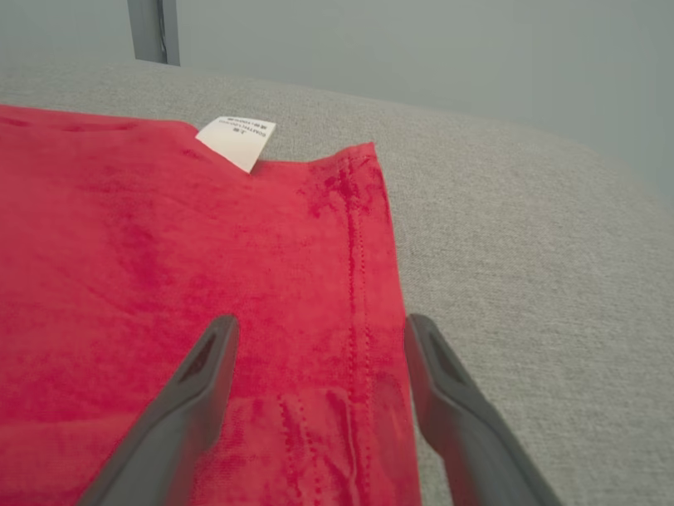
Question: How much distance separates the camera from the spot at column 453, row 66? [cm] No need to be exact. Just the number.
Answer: 59

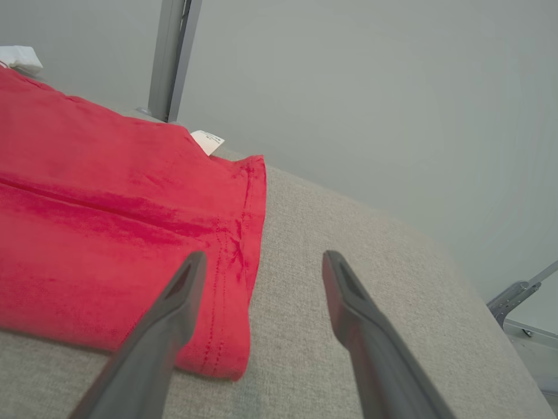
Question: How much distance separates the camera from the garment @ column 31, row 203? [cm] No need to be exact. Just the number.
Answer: 14

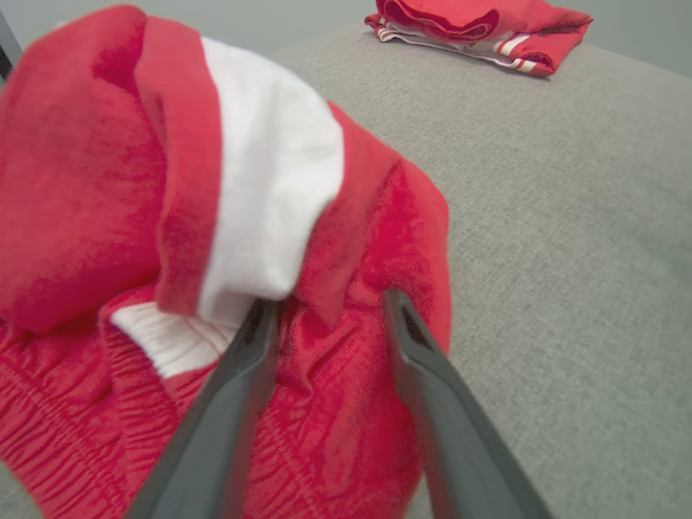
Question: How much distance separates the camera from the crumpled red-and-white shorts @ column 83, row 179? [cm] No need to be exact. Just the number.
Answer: 9

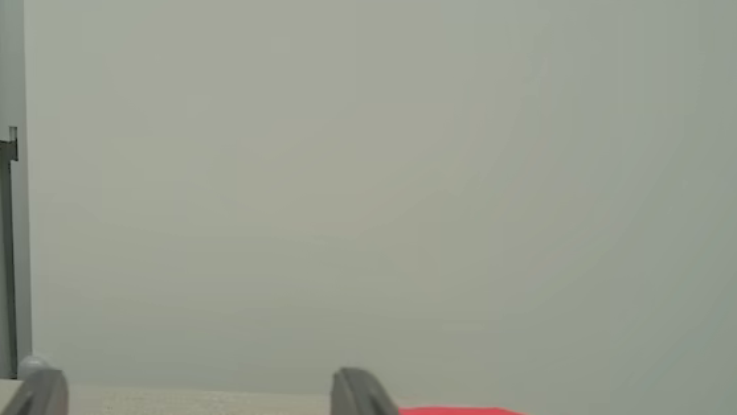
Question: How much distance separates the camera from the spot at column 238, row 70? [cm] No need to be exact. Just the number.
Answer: 67

